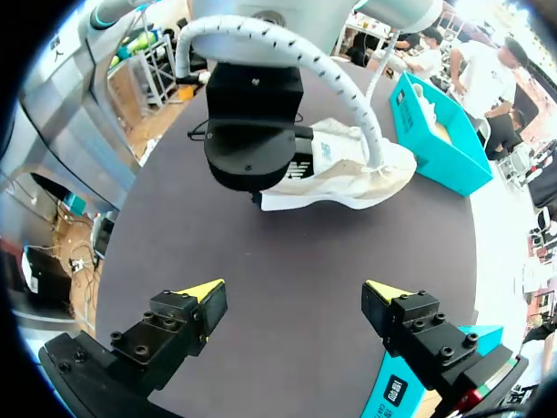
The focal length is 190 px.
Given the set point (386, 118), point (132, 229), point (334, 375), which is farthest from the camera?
point (386, 118)

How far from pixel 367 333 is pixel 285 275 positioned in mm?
195

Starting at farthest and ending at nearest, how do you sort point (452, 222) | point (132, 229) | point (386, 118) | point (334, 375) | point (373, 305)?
point (386, 118), point (452, 222), point (132, 229), point (334, 375), point (373, 305)

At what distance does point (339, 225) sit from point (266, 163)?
0.27 m

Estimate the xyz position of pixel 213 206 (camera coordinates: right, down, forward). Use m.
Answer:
(-0.128, -0.006, 0.362)

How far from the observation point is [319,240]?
1.120 feet

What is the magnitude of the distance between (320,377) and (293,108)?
40.0 centimetres

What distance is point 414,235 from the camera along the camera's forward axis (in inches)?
13.73

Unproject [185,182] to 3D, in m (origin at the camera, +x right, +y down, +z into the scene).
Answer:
(-0.204, -0.058, 0.381)

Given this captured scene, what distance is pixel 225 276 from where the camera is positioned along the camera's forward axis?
0.31m

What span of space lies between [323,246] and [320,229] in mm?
32

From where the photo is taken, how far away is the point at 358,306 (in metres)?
0.29

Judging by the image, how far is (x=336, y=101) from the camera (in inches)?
20.01

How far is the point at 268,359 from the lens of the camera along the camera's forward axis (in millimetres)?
256

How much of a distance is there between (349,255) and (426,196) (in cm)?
28.6

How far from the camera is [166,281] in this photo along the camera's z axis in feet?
0.98

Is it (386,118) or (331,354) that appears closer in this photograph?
(331,354)

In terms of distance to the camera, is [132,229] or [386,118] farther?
[386,118]

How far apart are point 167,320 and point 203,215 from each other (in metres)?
0.31

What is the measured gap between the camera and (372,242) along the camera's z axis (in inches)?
13.46

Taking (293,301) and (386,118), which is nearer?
(293,301)

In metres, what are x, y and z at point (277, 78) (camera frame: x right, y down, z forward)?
(-0.003, -0.092, 0.113)

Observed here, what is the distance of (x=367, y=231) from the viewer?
0.35m
